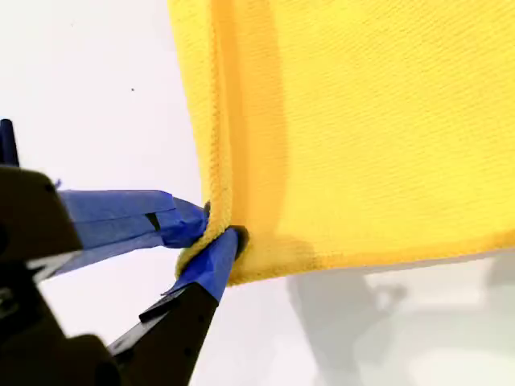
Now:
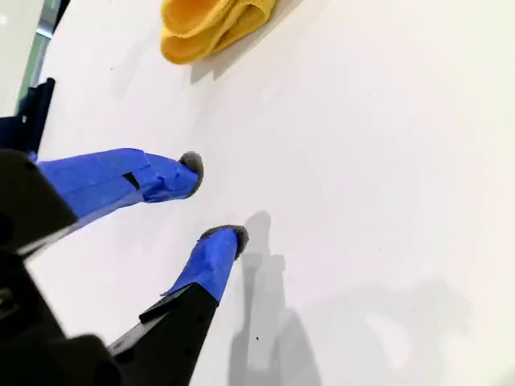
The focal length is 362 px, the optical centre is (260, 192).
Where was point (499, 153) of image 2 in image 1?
out of view
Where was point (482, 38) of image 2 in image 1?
out of view
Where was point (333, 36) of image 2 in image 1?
out of view
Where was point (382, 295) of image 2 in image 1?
out of view
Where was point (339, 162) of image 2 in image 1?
out of view
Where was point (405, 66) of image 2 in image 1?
out of view
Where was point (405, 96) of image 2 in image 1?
out of view
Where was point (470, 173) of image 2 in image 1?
out of view
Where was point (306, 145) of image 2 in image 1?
out of view
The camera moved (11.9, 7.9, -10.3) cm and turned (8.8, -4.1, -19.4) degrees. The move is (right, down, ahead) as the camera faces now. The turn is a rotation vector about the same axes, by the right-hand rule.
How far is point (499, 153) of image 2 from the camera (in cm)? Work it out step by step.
Match in image 1: out of view, so can't triangulate
Estimated depth ≈ 12.1 cm
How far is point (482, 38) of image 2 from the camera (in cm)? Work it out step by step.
Match in image 1: out of view, so can't triangulate
Estimated depth ≈ 13.6 cm
